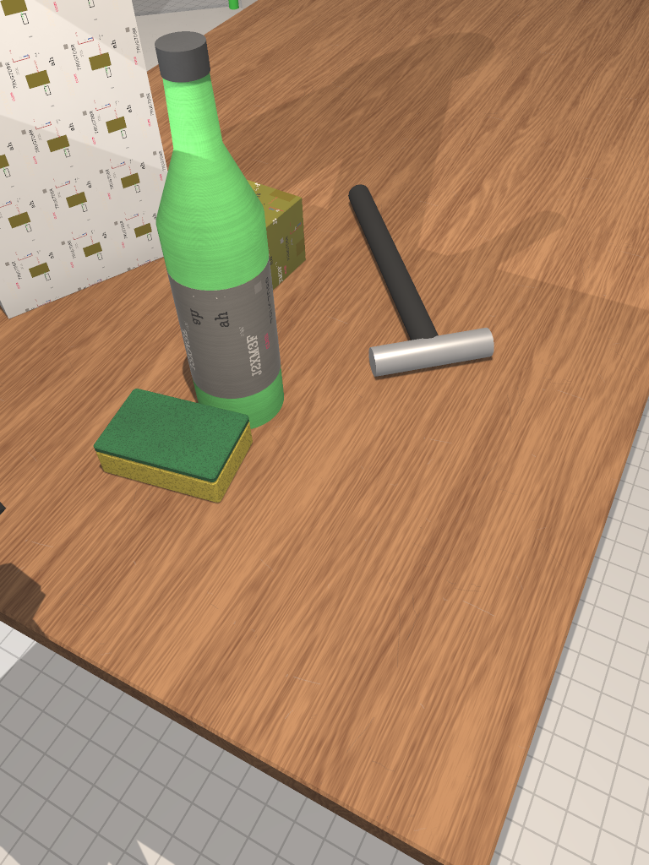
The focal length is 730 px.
- What's the sponge @ (175, 444)'s width (m)? Roughly is fine.
- 0.07 m
- Can u tell how long the sponge @ (175, 444) is
(Unit: m) Roughly is fine.
- 0.11 m
- Can you see whether the hammer or the bottle is farther from the camera?
- The hammer
